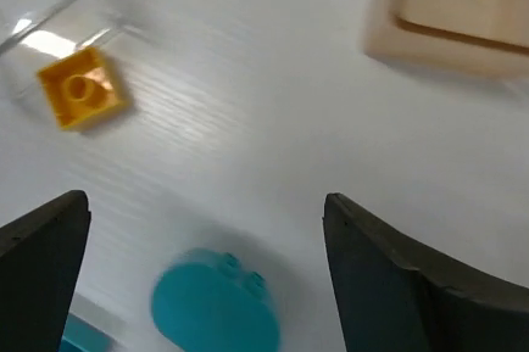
Q: Does the small teal brick located at (83, 348) fall inside the left half of the frame?
[A] yes
[B] no
A: A
Q: The rounded teal lego located at (213, 308) is not as close as the small teal brick located at (83, 348) to which side edge of the photo, right or left?
[A] right
[B] left
A: B
